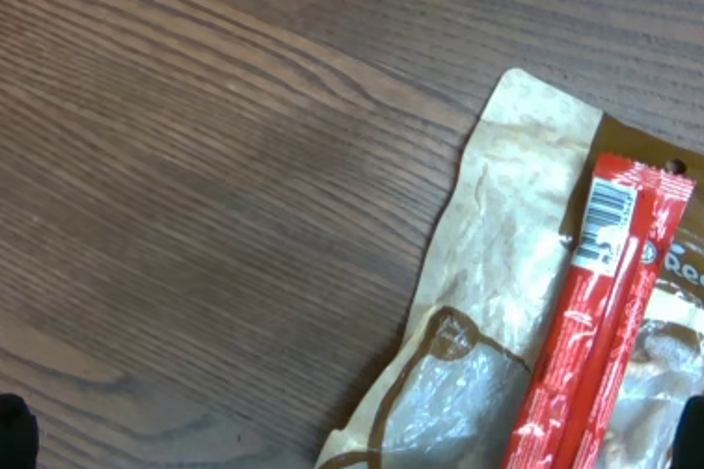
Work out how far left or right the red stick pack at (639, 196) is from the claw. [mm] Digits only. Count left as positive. -104
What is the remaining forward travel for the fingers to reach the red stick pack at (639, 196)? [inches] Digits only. 4.9
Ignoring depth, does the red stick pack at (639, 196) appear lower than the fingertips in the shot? no
